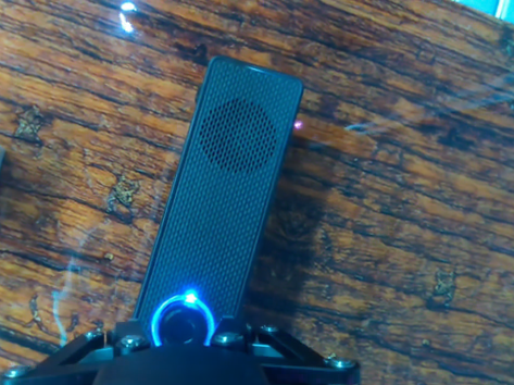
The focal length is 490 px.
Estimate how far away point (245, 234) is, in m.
0.28
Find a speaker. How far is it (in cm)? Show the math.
Pixel: (249, 96)
Edges: (169, 194), (265, 222)
Span in pixels = √((265 − 169)² + (222 − 194)²) = 100 px
True span ≈ 5.8 cm
Depth = focal length × true span / span in pixels = 490 × 5.8 / 100 = 28.4 cm
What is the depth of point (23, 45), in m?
0.33
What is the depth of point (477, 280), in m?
0.38
